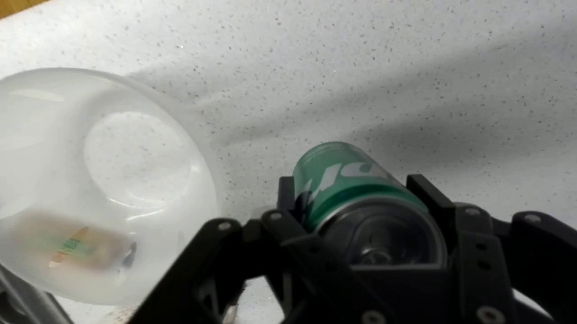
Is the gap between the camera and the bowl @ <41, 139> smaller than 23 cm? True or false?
false
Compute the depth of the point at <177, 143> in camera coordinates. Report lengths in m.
The depth is 0.325 m.
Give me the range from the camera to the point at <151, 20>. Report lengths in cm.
It's roughly 28.7 cm from the lens.
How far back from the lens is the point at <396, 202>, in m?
0.127 m or so.
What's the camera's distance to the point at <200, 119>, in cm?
Looks like 31.8 cm.
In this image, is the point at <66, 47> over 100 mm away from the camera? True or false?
true
